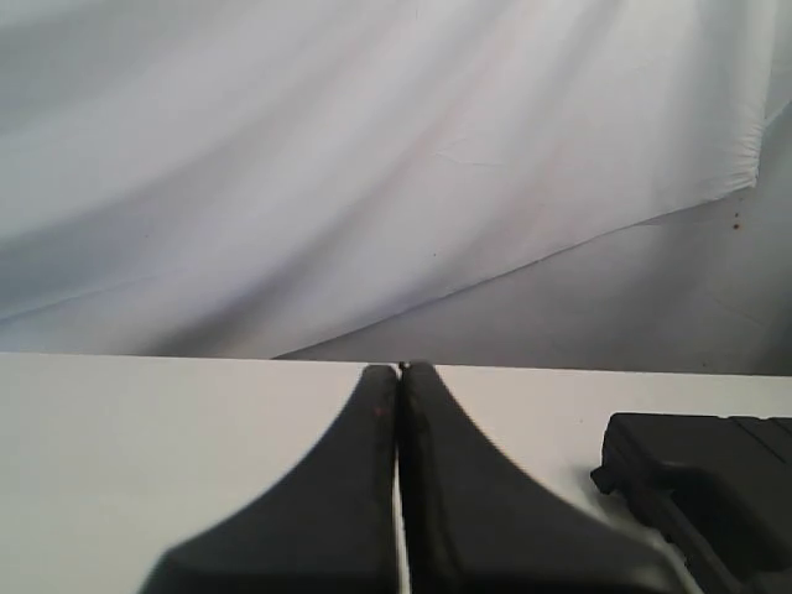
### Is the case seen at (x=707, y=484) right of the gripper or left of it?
Right

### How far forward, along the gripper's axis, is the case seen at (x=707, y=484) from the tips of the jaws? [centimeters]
~26.9 cm

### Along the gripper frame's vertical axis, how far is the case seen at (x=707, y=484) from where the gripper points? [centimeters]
Down: 23.6 cm

